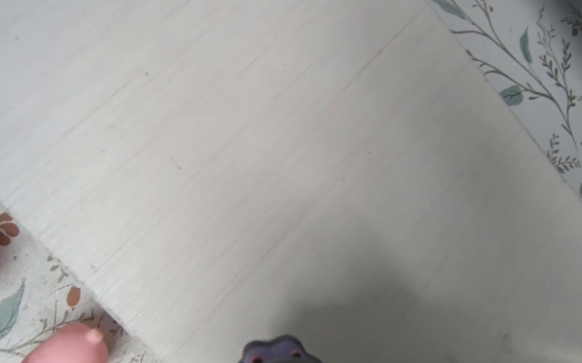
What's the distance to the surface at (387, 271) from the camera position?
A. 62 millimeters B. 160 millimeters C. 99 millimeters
B
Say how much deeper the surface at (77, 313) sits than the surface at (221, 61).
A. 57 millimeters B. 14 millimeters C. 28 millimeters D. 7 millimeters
C
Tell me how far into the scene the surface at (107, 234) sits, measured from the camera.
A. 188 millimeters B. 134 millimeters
B
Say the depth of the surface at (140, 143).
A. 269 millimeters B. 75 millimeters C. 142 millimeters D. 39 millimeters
C
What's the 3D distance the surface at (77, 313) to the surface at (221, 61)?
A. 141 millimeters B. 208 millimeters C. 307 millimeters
A
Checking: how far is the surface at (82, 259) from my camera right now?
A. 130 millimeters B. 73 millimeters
A
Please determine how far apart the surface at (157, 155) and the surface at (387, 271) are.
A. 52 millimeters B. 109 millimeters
B
